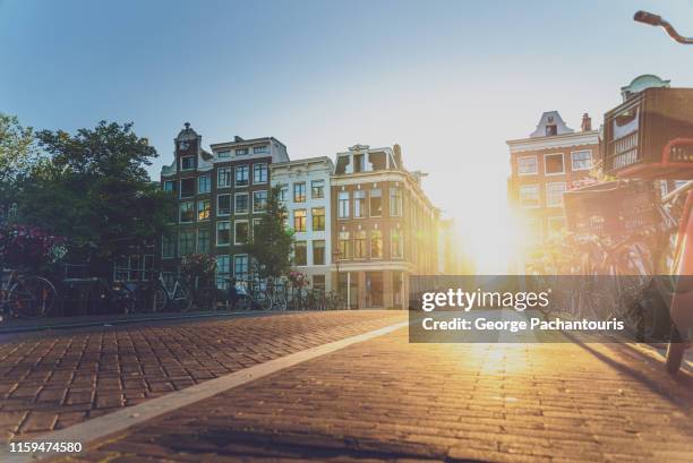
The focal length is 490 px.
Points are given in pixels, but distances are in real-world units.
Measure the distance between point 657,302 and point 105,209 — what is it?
75.9 ft

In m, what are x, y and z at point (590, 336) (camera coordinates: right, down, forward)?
(3.10, 1.34, 6.18)

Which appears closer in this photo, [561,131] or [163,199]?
[163,199]

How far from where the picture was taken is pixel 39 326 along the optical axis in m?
8.44

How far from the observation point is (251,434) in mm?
2104

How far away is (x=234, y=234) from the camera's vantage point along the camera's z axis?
1433 inches

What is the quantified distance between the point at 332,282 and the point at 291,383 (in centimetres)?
3190

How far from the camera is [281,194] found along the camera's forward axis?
1446 inches

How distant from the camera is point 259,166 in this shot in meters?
36.9

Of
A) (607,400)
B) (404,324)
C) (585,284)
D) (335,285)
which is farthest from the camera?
(335,285)

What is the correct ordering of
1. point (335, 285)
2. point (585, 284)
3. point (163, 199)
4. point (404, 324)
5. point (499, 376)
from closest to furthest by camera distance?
1. point (499, 376)
2. point (585, 284)
3. point (404, 324)
4. point (163, 199)
5. point (335, 285)

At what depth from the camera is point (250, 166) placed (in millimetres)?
37000

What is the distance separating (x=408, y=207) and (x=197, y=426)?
116 feet

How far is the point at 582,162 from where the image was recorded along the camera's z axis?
115 feet

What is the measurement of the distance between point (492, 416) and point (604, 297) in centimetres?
387

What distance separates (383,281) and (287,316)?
22404mm

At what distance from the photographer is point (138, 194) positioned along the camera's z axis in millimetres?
23750

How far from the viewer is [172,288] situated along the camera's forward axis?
17.6 meters

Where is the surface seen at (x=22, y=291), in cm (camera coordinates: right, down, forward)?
(-707, 131, 1060)

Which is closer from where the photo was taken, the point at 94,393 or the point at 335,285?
the point at 94,393

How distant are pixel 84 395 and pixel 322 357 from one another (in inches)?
85.0

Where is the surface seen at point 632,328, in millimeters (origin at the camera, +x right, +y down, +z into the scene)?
(2681, 913, 4562)

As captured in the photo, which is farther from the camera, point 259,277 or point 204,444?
point 259,277
